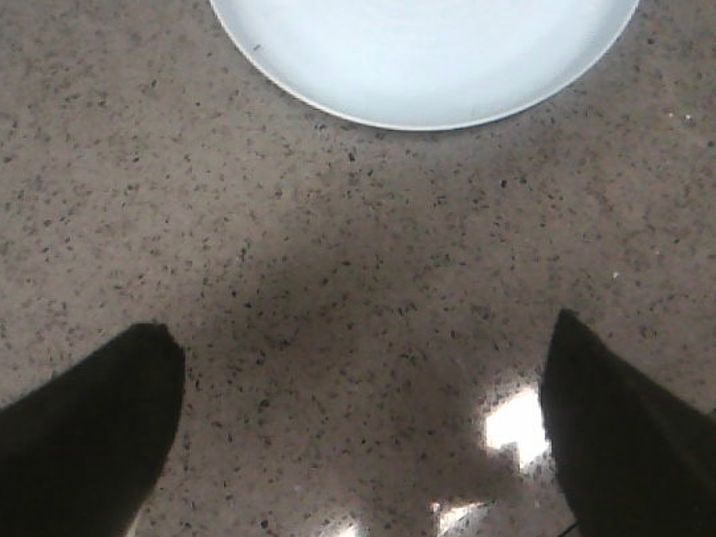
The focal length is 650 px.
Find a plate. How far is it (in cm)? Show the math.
Location: (390, 32)
Edge pixels: (227, 33), (621, 33)
Size in the image = 621 − 227 = 394 px
Physical size ≈ 15.3 cm
Depth = focal length × physical size ÷ size in the image = 650 × 15.3 ÷ 394 = 25.2 cm
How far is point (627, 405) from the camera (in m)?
0.087
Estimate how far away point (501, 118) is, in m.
0.266
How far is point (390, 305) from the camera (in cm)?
25.0
